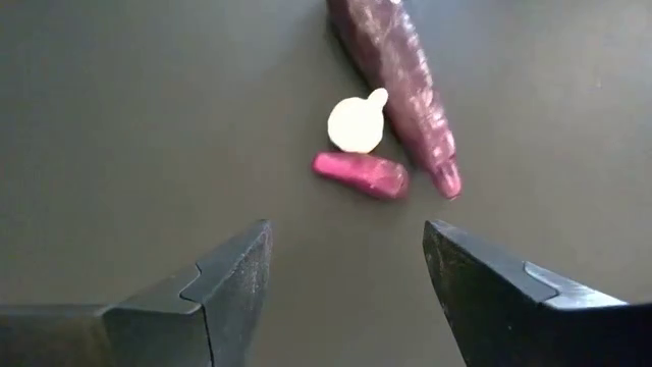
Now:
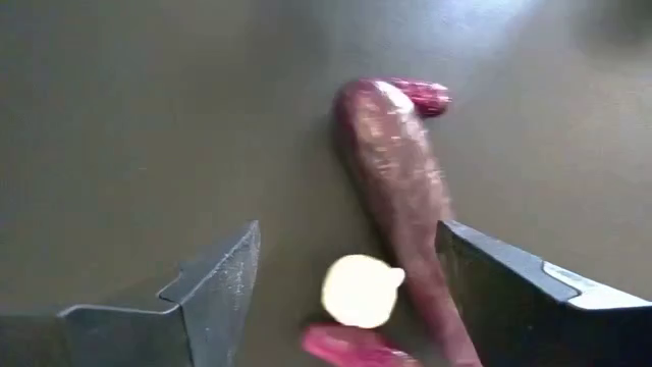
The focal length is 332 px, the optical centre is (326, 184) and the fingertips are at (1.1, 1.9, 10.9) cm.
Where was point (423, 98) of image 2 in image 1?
out of view
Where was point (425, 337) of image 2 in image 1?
[412, 166]
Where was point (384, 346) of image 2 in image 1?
[378, 160]
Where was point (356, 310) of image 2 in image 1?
[354, 134]
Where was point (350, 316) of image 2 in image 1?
[350, 139]
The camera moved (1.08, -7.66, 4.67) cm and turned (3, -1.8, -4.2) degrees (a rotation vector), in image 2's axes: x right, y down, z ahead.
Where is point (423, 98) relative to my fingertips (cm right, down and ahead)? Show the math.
In image 1: out of view, so can't triangulate
Estimated depth ≈ 18.7 cm
Right of the camera = (x - centre x) × depth / focal length = (423 - 326) × 18.7 / 332 = 5.5 cm
Down from the camera = (y - centre y) × depth / focal length = (98 - 184) × 18.7 / 332 = -4.8 cm
Offset = (right, down, depth) - fingertips = (5.5, -4.8, 18.7) - (1.1, 1.9, 10.9) = (4.4, -6.7, 7.8) cm
Between the fingers? no
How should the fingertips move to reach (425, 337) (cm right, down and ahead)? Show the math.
In image 1: (412, 166)
Lens distortion: small
Corrected for the turn = (412, 166) rotated by (-3, 1.8, 4.2) degrees = (424, 190)
Parallax in y = 190 - 337 = -147 px
Pixels from centre = 190 - 184 = 6 px
Depth = (focal length × move down - pixels from centre × move ahead) / parallax = (332 × (-7.66) - 6 × 4.67) / (-147) = (-2543.12 - 28.02) / (-147) = -2571.14 / (-147) = 17.5 cm
Right of the camera ≈ 5.3 cm
Down from the camera ≈ 8.2 cm
Offset = (right, down, depth) - fingertips = (5.3, 8.2, 17.5) - (1.1, 1.9, 10.9) = (4.2, 6.3, 6.6) cm
Between the fingers? no
